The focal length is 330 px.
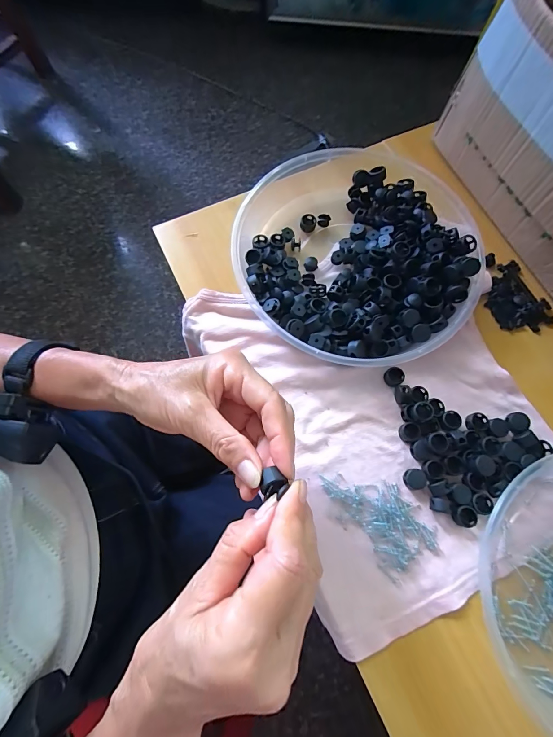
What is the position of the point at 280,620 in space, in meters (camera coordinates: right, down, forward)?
(0.002, 0.112, 0.149)

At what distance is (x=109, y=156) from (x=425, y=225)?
1108 mm

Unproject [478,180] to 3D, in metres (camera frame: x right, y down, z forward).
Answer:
(0.220, -0.205, 0.364)

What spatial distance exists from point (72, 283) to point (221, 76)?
0.853 m

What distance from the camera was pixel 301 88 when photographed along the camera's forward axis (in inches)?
47.02

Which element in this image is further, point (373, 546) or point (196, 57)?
point (196, 57)

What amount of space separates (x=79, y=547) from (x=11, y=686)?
0.099 metres

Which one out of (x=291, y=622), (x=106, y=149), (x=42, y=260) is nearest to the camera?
(x=291, y=622)

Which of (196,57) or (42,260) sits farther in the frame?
(196,57)

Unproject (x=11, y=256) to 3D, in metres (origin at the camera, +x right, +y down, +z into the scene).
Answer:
(-0.734, -0.309, 0.927)

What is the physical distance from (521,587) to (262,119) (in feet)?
4.351

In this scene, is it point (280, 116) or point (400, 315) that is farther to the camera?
point (280, 116)

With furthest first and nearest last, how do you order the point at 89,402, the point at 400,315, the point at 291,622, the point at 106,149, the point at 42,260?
the point at 106,149 > the point at 42,260 > the point at 400,315 > the point at 89,402 > the point at 291,622

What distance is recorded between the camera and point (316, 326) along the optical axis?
30.2 centimetres

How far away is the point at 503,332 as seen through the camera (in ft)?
1.097

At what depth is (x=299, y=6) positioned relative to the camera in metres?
1.077

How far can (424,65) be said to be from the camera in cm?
113.1

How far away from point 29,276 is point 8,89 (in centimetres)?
65.5

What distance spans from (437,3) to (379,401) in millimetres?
1422

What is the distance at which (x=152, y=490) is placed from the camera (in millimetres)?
390

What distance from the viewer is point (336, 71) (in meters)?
1.176

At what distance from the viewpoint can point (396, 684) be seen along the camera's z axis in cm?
24.8

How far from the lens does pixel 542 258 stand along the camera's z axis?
33.5cm
